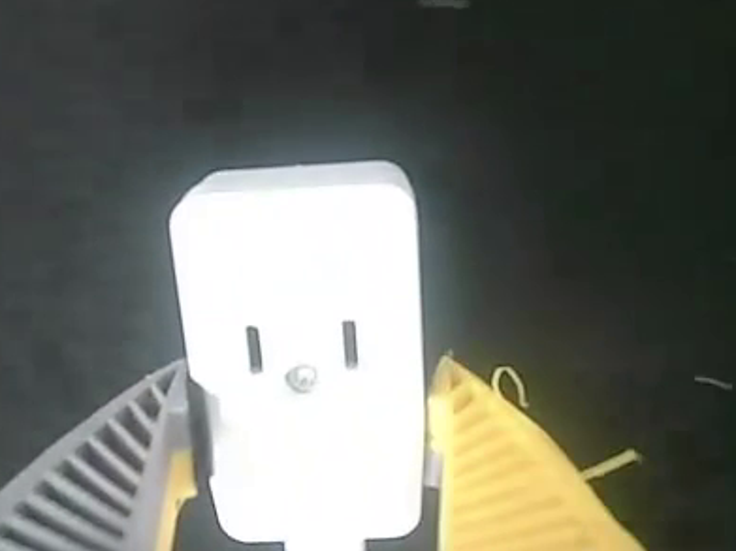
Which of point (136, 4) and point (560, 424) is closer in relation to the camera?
point (136, 4)

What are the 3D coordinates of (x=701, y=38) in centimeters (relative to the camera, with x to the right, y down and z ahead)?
(4.3, -3.1, 11.5)

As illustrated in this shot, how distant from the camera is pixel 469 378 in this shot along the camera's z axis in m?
0.13

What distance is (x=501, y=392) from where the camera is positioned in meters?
0.13

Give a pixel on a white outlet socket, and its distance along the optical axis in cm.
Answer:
(294, 299), 11.3 cm

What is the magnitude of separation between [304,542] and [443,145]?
0.06m

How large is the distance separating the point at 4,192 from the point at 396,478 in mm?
69

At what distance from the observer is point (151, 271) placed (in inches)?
4.84

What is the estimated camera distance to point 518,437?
0.11 meters

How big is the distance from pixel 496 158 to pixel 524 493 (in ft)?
0.15

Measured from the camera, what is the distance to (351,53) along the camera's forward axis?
0.11 meters

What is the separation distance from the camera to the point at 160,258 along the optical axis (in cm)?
12.2

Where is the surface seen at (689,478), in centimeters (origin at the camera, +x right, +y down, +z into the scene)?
(5.0, 3.1, 13.7)

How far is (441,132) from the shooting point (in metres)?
0.12

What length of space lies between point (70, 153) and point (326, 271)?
0.04 metres

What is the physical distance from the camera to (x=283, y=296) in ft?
0.37
